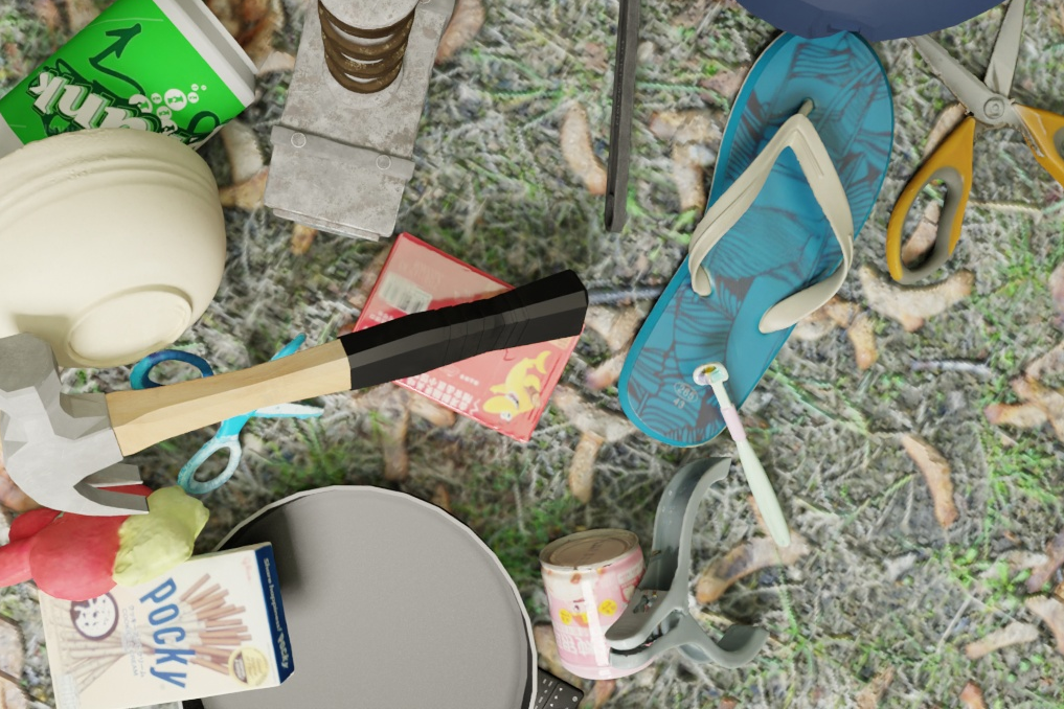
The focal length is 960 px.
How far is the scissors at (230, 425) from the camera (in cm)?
57.3
